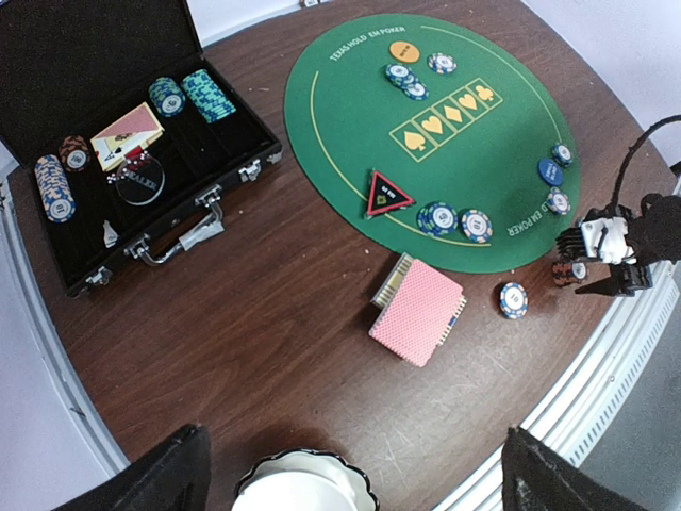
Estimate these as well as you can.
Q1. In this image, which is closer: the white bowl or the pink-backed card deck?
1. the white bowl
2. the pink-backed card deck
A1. 1. the white bowl

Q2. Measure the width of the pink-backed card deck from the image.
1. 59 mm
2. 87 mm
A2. 2. 87 mm

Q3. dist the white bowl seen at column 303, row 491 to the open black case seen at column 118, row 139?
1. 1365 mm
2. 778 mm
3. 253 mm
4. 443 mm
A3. 4. 443 mm

